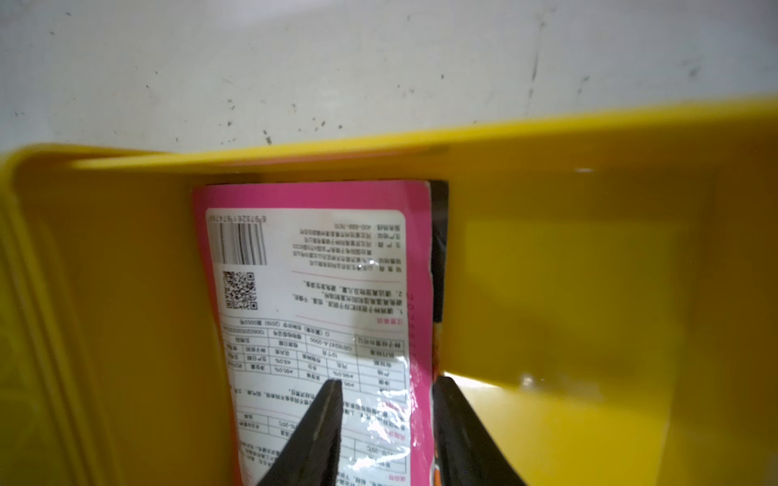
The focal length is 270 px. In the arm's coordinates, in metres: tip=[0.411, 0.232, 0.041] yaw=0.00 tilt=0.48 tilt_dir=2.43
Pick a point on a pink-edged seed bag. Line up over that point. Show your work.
Pink-edged seed bag: pixel (315, 295)
Going straight down, the gripper lands at: (398, 371)
Error right in the picture ≈ -0.034 m
Error up in the picture ≈ 0.026 m
Picture right, in the arm's axes = (cos(yaw), sin(yaw)) = (cos(0.00), sin(0.00)) = (1.000, 0.000)
Picture up, in the arm's axes = (-sin(yaw), cos(yaw)) = (0.000, 1.000)
Move = error right × picture right + error up × picture up = -0.034 × (1.000, 0.000) + 0.026 × (0.000, 1.000) = (-0.034, 0.026) m
New position = tip + move = (0.411, 0.232) + (-0.034, 0.026) = (0.377, 0.258) m
Length of the move = √((-0.034)² + 0.026²) = 0.043 m
Lined up to begin with (within 0.02 m)? 0.043 ≥ 0.02, so no
